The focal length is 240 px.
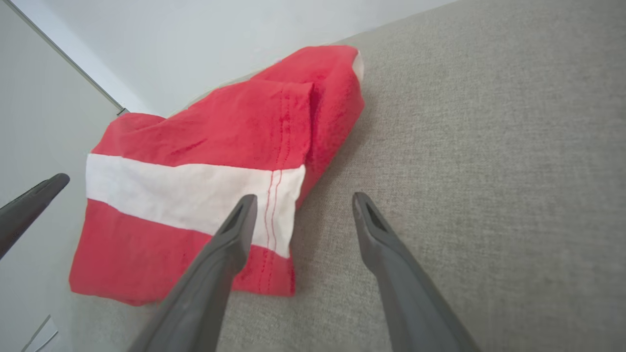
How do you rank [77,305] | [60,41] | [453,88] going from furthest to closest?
[60,41], [77,305], [453,88]

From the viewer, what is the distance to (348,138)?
15.7 cm

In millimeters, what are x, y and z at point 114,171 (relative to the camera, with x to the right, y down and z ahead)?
(-144, -16, 168)

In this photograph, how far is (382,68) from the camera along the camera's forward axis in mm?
195

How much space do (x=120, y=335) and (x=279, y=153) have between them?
18.2cm

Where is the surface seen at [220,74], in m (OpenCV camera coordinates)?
(-0.279, -0.352, 0.701)

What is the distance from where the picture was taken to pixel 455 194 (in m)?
0.103

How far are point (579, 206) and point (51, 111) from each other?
120.9 centimetres

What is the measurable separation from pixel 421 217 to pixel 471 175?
29 millimetres

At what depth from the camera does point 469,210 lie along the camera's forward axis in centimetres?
9.7

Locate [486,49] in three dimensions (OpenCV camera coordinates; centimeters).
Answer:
(11.1, -9.3, 15.1)

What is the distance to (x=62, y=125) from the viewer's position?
0.774 m

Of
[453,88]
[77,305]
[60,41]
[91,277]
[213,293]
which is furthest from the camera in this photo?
[60,41]

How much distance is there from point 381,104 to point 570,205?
0.114 metres

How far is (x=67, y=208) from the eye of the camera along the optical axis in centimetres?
77.8

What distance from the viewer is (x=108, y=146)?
7.00 inches

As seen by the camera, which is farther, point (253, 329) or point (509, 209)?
point (253, 329)

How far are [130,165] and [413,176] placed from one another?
0.590 feet

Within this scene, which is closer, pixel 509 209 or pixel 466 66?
pixel 509 209

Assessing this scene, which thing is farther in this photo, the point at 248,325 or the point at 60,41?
the point at 60,41

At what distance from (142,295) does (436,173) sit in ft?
0.608

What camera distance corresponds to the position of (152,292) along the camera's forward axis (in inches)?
5.69

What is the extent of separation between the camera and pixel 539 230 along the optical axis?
8.2 cm
